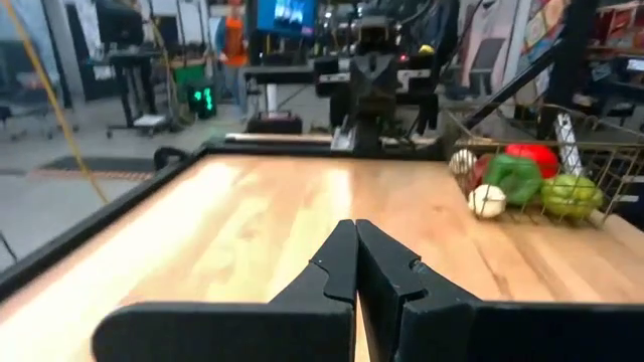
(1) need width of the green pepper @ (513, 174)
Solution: Approximately 7.6 cm.
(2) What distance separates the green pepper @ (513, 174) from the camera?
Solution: Close to 47.0 cm.
